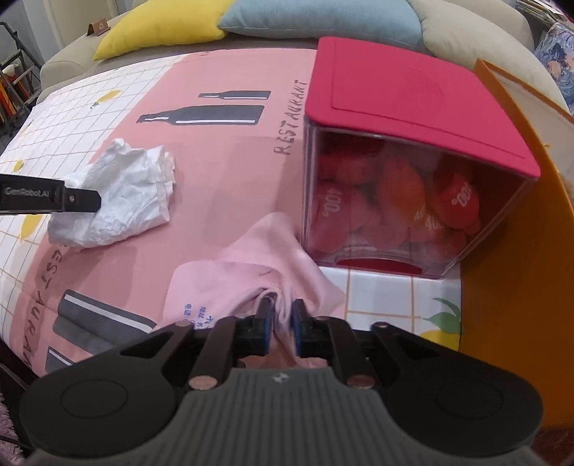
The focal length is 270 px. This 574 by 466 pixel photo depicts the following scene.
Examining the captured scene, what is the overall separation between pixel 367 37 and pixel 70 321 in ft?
2.057

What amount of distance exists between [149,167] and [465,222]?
22.2 cm

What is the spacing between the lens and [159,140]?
0.270 meters

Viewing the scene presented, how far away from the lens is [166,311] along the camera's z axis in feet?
0.521

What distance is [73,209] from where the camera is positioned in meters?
0.151

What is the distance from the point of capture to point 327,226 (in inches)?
6.04

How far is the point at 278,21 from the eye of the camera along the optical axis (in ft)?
1.281

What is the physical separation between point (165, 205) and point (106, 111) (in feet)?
0.977

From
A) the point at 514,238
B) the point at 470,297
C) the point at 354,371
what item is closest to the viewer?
the point at 354,371

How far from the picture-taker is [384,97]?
0.099 metres

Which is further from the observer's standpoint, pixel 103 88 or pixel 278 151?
pixel 103 88

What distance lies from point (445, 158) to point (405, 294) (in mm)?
109

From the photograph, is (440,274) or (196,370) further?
(440,274)

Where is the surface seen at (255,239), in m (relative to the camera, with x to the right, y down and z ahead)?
(-0.021, -0.002, 0.194)

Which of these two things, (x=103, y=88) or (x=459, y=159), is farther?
(x=103, y=88)

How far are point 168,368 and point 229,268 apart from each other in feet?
0.337

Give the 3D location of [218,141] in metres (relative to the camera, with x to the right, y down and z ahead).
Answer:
(-0.069, -0.105, 0.261)

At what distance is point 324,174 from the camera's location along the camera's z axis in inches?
4.70

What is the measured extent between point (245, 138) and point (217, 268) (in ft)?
0.516

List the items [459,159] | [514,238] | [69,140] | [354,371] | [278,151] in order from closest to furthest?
[354,371], [459,159], [514,238], [278,151], [69,140]

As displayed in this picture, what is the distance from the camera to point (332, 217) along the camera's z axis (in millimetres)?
146

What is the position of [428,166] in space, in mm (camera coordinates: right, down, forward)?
(63, -33, 103)

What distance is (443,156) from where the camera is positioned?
9.6 cm
